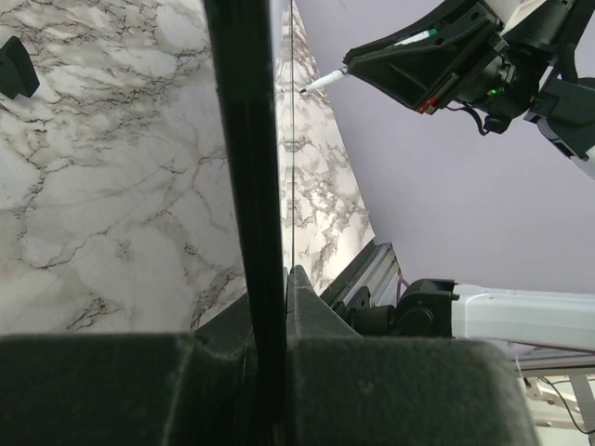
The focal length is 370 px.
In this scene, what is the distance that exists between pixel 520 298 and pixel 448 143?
1.202ft

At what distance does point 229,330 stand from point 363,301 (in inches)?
20.73

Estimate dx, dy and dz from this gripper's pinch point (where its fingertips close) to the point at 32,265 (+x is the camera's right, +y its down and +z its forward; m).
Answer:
(-0.143, 0.002, 0.052)

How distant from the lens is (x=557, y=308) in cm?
39.2

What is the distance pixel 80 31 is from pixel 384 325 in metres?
0.443

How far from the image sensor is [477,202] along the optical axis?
696mm

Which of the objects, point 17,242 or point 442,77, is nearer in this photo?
point 17,242

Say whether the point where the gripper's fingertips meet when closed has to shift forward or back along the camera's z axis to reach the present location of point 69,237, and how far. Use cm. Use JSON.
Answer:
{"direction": "forward", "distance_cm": 7.3}

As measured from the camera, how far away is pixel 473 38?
31.0 centimetres

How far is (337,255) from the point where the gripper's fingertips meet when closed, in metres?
0.415

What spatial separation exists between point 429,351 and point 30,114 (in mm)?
270

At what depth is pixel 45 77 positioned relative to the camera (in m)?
0.234

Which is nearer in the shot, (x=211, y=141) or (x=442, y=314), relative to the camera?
(x=211, y=141)

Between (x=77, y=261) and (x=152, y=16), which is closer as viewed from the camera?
(x=77, y=261)

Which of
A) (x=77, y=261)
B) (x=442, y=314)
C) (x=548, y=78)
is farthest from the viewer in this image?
(x=442, y=314)

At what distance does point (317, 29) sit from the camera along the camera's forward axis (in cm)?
72.3

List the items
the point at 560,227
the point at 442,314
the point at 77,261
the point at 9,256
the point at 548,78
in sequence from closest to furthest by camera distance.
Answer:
the point at 9,256, the point at 77,261, the point at 548,78, the point at 442,314, the point at 560,227

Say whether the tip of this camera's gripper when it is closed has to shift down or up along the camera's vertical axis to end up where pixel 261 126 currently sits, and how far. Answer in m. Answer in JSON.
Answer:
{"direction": "up", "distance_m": 0.031}

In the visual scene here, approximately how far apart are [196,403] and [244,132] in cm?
3.3

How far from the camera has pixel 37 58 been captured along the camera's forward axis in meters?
0.233

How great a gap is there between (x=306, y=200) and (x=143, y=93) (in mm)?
264

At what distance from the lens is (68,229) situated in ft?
0.732

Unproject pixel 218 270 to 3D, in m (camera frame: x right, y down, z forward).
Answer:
(-0.074, 0.039, 0.328)

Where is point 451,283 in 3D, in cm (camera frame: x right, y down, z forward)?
(19.7, 7.4, 47.2)

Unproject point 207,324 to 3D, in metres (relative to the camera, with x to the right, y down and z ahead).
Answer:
(-0.022, 0.024, 0.088)

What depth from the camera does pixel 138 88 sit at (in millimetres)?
301

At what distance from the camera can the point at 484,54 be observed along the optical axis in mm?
316
